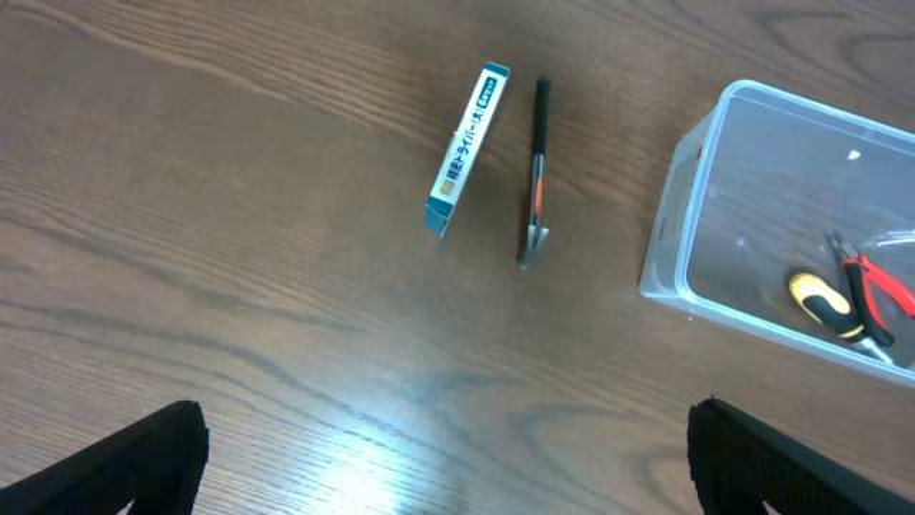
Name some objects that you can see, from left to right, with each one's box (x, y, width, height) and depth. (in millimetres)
blue and white box: [426, 63, 84, 173], 363 mm
black pen: [519, 79, 31, 189], 377 mm
clear plastic container: [640, 80, 275, 306], 453 mm
yellow and black screwdriver: [789, 273, 105, 92], 418 mm
red pliers: [826, 232, 89, 116], 434 mm

